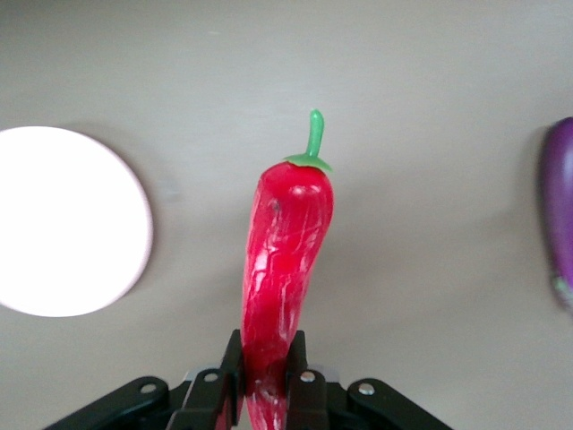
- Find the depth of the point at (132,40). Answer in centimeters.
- 35.5 cm
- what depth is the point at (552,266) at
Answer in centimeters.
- 41.4 cm
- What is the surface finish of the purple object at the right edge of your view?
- Smooth and shiny.
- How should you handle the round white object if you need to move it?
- Grip it by its rim and keep it level.
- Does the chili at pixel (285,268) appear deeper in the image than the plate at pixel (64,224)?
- no
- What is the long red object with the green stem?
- It is a red chili pepper, which looks like a toy.
